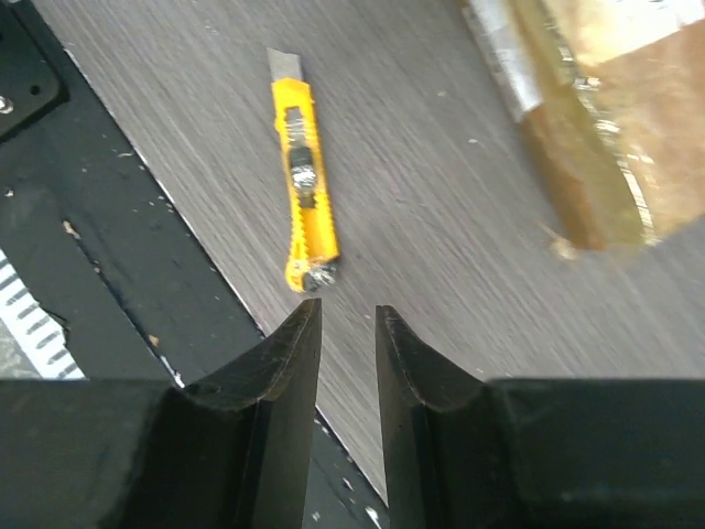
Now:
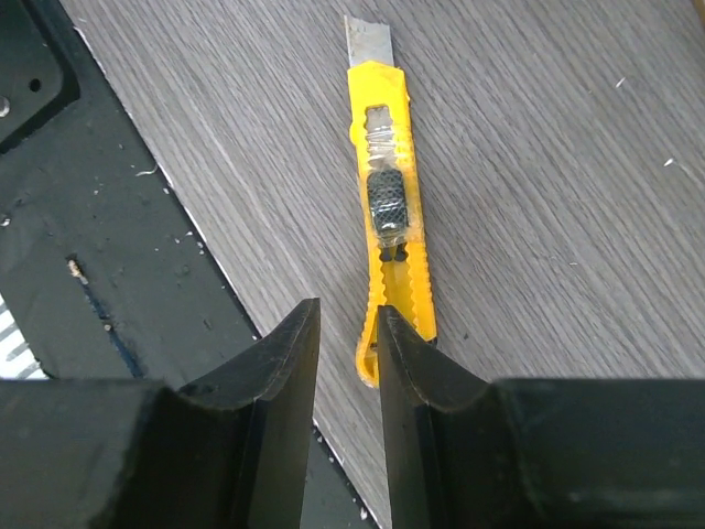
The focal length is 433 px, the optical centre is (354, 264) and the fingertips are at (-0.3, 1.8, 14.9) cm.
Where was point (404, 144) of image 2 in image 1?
[311, 131]
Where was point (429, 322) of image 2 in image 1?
[331, 245]
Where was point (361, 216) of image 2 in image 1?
[285, 179]
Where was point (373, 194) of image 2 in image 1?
[293, 163]
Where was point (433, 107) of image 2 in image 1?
[329, 108]
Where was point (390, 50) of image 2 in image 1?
[299, 70]
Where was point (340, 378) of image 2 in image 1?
[276, 292]
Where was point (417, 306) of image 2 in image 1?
[323, 235]
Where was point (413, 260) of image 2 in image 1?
[320, 205]
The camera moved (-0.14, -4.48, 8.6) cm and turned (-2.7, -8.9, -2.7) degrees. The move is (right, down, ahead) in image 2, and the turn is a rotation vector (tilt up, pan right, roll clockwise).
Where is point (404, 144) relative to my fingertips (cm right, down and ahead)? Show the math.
Same point in image 1: (311, 131)
Lens distortion: small
Corrected for the turn = (311, 131) rotated by (2.7, 8.9, 2.7) degrees = (385, 108)
Shift in y = 108 - 144 = -36 px
Pixels from centre = 108 - 264 = -156 px
Depth = (focal length · move down - pixels from centre · move ahead) / shift = (433 · (-4.48) - (-156) · 8.6) / (-36) = (-1939.84 - (-1341.6)) / (-36) = -598.24 / (-36) = 16.6 cm
Right of the camera = (x - centre x) · depth / focal length = (404 - 354) · 16.6 / 433 = 1.9 cm
Down from the camera = (y - centre y) · depth / focal length = (144 - 264) · 16.6 / 433 = -4.6 cm
Offset = (right, down, depth) - fingertips = (1.9, -4.6, 16.6) - (-0.3, 1.8, 14.9) = (2.2, -6.4, 1.7) cm
If I closed now, would that point be between the fingertips? no
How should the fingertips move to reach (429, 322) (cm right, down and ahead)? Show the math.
Same point in image 1: (331, 245)
Lens distortion: small
Corrected for the turn = (331, 245) rotated by (2.7, 8.9, 2.7) degrees = (400, 225)
Shift in y = 225 - 322 = -97 px
Pixels from centre = 225 - 264 = -39 px
Depth = (focal length · move down - pixels from centre · move ahead) / shift = (433 · (-4.48) - (-39) · 8.6) / (-97) = (-1939.84 - (-335.4)) / (-97) = -1604.44 / (-97) = 16.5 cm
Right of the camera = (x - centre x) · depth / focal length = (429 - 354) · 16.5 / 433 = 2.9 cm
Down from the camera = (y - centre y) · depth / focal length = (322 - 264) · 16.5 / 433 = 2.2 cm
Offset = (right, down, depth) - fingertips = (2.9, 2.2, 16.5) - (-0.3, 1.8, 14.9) = (3.2, 0.4, 1.6) cm
If I closed now, would that point be between the fingertips? maybe
